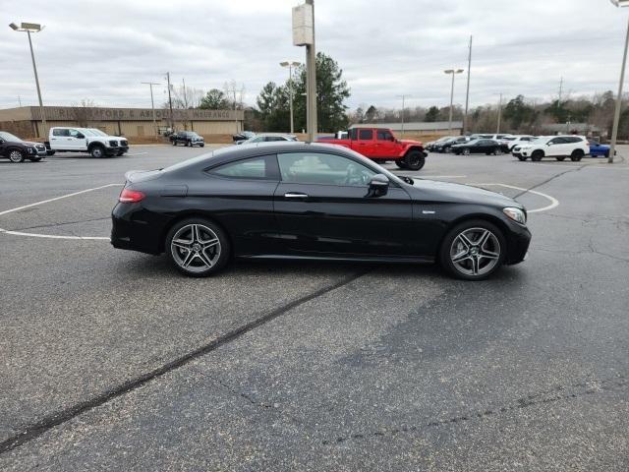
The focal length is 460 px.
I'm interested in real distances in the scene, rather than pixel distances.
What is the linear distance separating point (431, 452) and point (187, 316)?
2.40 m

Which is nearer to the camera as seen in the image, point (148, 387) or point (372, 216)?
point (148, 387)

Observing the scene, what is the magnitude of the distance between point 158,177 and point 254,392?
3.05 m

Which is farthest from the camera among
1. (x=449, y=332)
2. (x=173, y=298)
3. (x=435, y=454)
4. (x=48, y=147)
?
(x=48, y=147)

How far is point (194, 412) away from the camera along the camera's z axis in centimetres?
269

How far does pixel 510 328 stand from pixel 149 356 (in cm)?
284

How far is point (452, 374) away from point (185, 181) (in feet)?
11.1

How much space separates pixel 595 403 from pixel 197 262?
3.80 meters

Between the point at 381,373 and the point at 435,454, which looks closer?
the point at 435,454

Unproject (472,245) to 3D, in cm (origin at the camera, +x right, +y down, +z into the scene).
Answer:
(170, 10, 500)

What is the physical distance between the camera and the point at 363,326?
12.6ft

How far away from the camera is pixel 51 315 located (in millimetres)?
3992

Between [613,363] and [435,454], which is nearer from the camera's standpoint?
[435,454]

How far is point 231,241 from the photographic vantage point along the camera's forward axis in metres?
5.02

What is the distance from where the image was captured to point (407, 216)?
4914mm

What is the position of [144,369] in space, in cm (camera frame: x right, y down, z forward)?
(-115, 90, 313)

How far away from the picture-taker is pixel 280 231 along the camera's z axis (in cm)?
496

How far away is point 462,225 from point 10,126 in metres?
73.7

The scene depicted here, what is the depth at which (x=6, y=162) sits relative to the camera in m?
23.6

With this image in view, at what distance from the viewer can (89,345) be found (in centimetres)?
345

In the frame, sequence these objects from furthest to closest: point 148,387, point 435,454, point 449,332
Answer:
point 449,332
point 148,387
point 435,454

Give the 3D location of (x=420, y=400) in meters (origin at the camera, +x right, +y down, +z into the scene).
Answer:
(0.64, 1.00, 2.82)

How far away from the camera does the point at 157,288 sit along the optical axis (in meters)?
4.70
